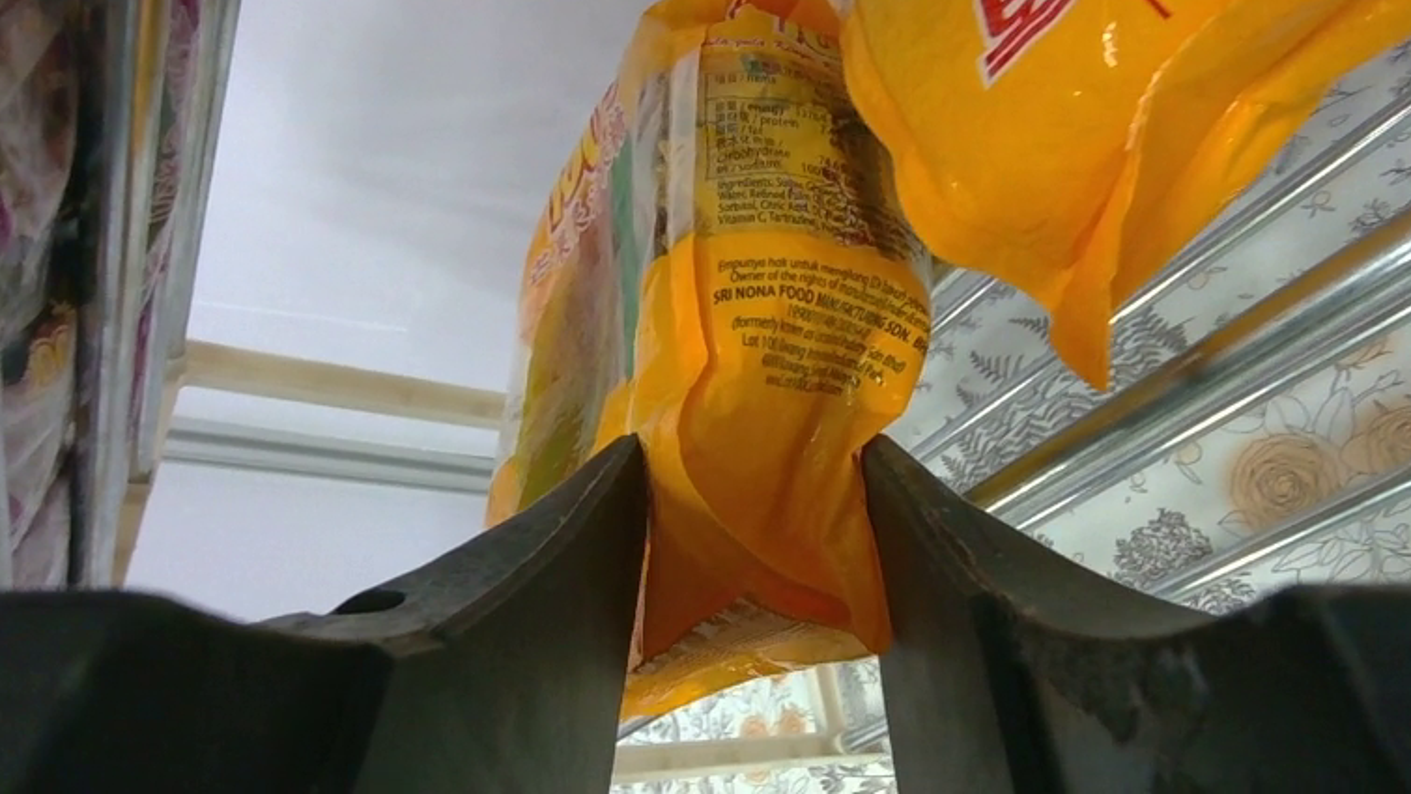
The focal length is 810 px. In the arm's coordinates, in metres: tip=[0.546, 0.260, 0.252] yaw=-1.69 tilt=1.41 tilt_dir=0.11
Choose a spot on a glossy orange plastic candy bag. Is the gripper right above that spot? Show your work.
Glossy orange plastic candy bag: pixel (780, 311)
Where the gripper would land: (1343, 565)
Gap right in the image ≈ 0.026 m, after correcting for the viewing angle (in raw pixels, the point is left of the landing spot)
Gap up in the image ≈ 0.014 m
Image right, in the arm's axes = (cos(yaw), sin(yaw)) = (cos(-1.69), sin(-1.69)) = (-0.119, -0.993)
Image up, in the arm's axes = (-sin(yaw), cos(yaw)) = (0.993, -0.119)
Move = gap right × image right + gap up × image up = 0.026 × (-0.119, -0.993) + 0.014 × (0.993, -0.119) = (0.011, -0.027) m
Target = tip + move = (0.546, 0.260) + (0.011, -0.027) = (0.557, 0.233) m
Distance to move = √(0.011² + (-0.027)²) = 0.029 m
Lined up (within 0.02 m)? 0.029 ≥ 0.02, so no
